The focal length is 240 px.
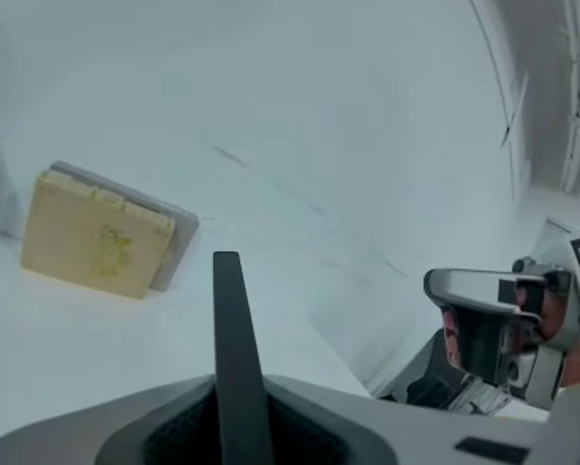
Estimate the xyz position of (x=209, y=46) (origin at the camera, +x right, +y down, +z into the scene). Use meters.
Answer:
(-0.120, -0.323, 0.341)

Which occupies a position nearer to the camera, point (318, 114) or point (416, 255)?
point (318, 114)

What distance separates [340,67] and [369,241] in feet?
1.621

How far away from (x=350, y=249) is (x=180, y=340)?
543mm

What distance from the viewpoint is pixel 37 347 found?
167mm

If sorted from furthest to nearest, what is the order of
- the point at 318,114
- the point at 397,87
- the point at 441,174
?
the point at 441,174
the point at 397,87
the point at 318,114

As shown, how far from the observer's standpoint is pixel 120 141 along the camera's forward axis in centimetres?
32.3

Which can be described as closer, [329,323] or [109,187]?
[109,187]

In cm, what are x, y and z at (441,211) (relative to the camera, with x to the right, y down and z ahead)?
(62.9, -9.4, 95.4)

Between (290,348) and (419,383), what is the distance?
5.407ft

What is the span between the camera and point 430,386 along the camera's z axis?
1476mm

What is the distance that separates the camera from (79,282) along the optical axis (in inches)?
11.44

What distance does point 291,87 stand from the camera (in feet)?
1.468

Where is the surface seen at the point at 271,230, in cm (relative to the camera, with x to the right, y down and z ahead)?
(-4.3, -0.6, 55.5)

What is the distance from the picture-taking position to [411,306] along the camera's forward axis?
1192 mm

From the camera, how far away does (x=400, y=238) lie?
0.859m

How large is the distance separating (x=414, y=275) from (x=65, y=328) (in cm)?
121.1

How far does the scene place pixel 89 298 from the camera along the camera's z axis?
0.953 ft

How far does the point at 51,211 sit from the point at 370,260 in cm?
85.1

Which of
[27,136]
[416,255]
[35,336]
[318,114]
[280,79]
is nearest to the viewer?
[35,336]

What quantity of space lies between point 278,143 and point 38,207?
442 millimetres

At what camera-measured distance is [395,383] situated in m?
1.716

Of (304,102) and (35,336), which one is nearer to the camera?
(35,336)
